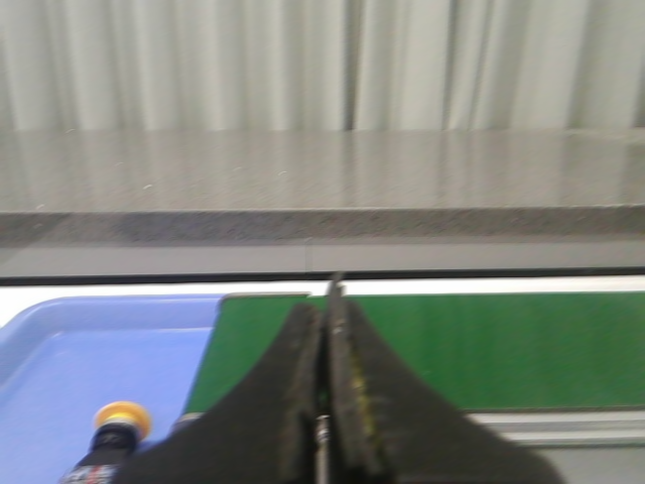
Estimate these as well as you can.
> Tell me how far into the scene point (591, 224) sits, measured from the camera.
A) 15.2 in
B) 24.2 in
B
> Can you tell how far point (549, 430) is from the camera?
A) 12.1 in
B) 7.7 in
A
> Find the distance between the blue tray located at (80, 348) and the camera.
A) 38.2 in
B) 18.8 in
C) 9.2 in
B
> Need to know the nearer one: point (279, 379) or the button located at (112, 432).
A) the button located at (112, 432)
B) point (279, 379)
B
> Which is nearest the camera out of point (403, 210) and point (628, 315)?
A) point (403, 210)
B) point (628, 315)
B
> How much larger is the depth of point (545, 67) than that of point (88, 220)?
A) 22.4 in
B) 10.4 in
A
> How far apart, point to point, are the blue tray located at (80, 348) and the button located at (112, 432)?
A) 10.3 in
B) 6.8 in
B
